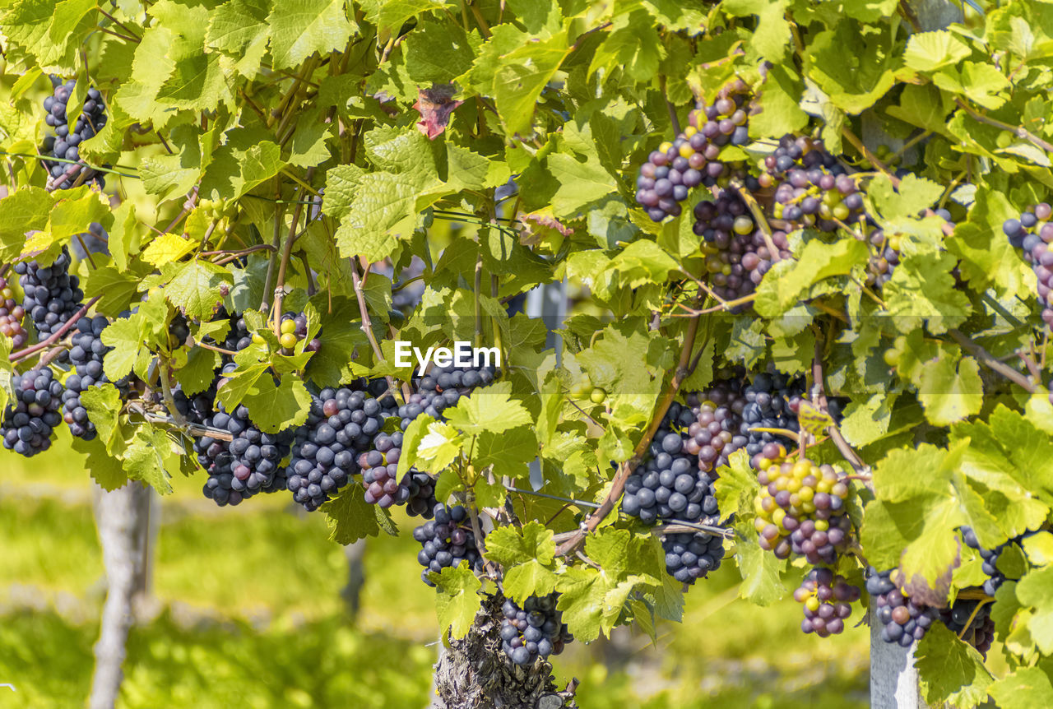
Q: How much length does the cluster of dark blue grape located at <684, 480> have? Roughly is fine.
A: ~15 centimeters
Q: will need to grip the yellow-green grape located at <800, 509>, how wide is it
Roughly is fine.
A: ~8 centimeters
